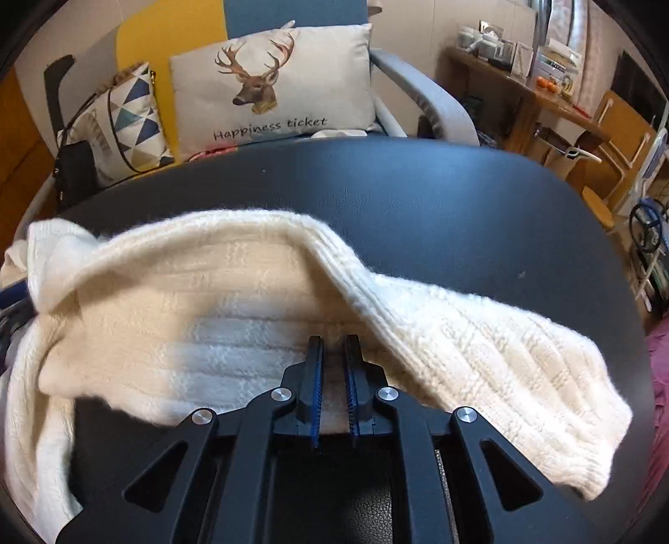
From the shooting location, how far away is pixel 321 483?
95 millimetres

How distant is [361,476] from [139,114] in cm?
81.0

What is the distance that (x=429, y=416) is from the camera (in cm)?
6.9

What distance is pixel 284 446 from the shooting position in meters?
0.07

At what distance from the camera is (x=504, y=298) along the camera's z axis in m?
0.14

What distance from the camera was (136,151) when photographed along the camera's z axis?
49.0 centimetres

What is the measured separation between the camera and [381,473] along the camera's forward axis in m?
0.10

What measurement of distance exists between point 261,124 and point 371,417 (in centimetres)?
61.6

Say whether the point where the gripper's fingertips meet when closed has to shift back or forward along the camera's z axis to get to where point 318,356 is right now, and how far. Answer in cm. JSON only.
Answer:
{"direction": "back", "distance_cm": 2.7}

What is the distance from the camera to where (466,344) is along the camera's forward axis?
108 millimetres

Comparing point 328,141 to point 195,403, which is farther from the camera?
point 328,141

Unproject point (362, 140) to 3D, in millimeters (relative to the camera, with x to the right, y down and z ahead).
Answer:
(33, -138, 227)

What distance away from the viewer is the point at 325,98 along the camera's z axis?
48.0cm

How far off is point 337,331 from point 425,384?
0.162 feet

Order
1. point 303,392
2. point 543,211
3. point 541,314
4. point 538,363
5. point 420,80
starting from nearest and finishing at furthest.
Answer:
point 303,392 < point 538,363 < point 541,314 < point 543,211 < point 420,80

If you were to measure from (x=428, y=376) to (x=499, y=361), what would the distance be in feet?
0.14

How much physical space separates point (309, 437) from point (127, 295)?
5.88 inches

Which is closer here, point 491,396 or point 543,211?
point 491,396

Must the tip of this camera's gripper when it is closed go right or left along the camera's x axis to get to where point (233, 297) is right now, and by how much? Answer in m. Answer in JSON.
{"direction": "left", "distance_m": 0.053}

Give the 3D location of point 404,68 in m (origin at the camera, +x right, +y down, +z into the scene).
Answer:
(0.167, -0.466, 0.404)

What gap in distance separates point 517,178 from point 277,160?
244mm

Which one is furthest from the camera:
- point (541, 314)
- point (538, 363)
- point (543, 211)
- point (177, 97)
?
point (177, 97)

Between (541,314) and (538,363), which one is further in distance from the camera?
(541,314)

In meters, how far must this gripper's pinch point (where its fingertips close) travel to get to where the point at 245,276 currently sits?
0.06

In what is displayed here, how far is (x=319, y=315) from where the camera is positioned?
0.417 ft

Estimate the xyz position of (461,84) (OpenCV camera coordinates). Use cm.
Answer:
(52.7, -77.6, 69.7)

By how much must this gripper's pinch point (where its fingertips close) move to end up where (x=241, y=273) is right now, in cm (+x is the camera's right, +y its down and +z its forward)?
(-4.9, -4.0, 0.6)
